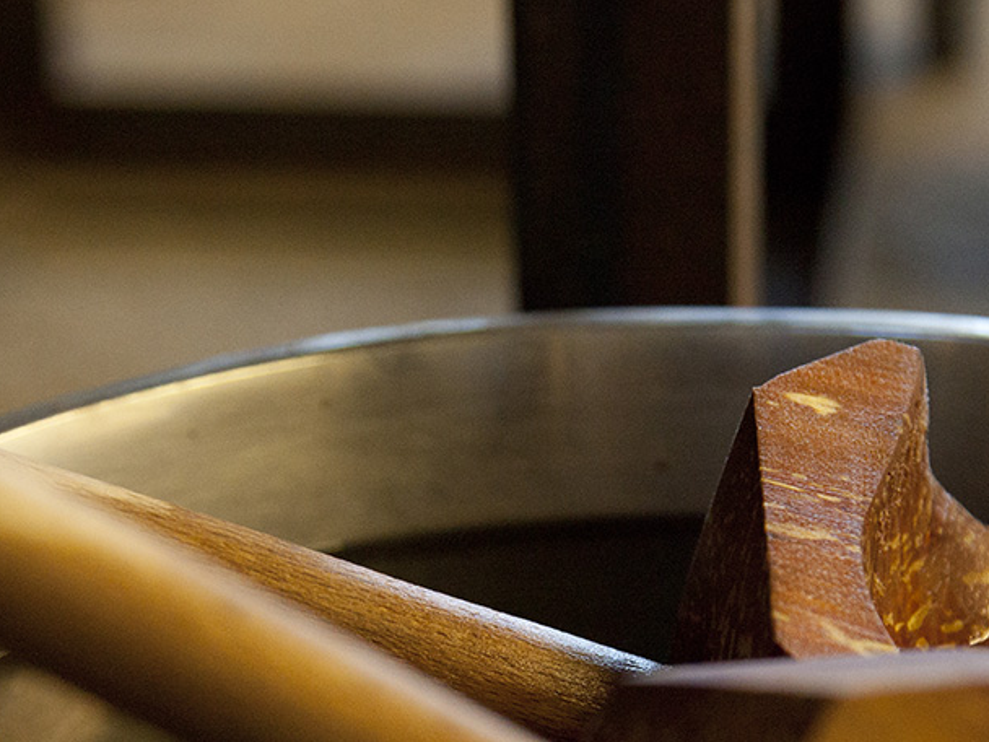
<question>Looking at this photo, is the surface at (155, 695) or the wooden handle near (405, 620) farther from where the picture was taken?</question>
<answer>Looks like the wooden handle near (405, 620).</answer>
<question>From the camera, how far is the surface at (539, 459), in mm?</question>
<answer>The depth is 568 millimetres.</answer>
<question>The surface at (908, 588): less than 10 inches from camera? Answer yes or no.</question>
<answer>no</answer>
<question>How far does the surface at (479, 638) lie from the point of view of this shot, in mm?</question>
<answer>Around 470 millimetres.</answer>
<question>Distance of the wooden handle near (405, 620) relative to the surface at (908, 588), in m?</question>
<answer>Approximately 0.092 metres.</answer>
